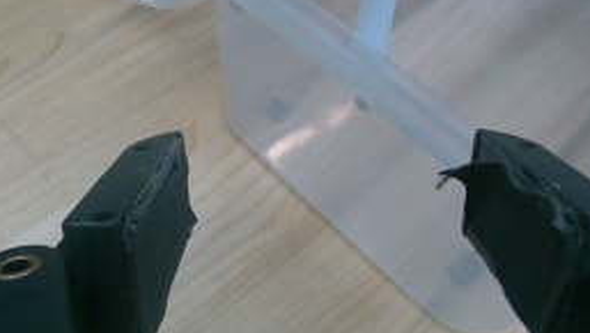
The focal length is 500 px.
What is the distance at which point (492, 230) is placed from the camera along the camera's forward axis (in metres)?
0.10

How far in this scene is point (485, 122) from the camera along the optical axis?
0.869 ft

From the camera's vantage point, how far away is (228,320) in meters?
0.20

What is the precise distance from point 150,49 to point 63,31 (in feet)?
0.16

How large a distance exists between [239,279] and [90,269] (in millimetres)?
138

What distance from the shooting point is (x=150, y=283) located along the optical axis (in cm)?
8.1

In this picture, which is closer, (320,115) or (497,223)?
(497,223)

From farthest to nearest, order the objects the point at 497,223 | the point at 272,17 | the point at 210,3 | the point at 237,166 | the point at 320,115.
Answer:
the point at 210,3 > the point at 237,166 > the point at 320,115 > the point at 272,17 > the point at 497,223

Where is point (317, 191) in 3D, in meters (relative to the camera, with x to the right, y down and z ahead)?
(0.010, 0.011, 0.222)

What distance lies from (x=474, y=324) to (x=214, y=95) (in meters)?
0.16

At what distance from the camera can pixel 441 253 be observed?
0.724 feet

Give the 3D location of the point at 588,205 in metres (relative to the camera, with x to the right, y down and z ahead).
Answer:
(0.045, 0.006, 0.076)

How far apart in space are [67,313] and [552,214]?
0.07m

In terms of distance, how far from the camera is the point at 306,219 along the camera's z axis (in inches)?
8.90

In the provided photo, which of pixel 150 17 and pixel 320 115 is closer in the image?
pixel 320 115

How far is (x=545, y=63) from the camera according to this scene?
0.29m

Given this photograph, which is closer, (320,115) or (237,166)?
(320,115)

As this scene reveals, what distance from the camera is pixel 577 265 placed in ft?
0.24

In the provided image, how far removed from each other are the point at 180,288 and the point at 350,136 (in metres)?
0.09

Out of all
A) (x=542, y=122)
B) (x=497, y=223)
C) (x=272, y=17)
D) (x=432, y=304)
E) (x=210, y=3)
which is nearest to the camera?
(x=497, y=223)

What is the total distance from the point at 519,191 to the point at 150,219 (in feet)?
0.20

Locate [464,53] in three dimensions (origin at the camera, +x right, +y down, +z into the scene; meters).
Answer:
(0.099, -0.066, 0.292)

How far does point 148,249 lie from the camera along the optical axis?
8.0cm
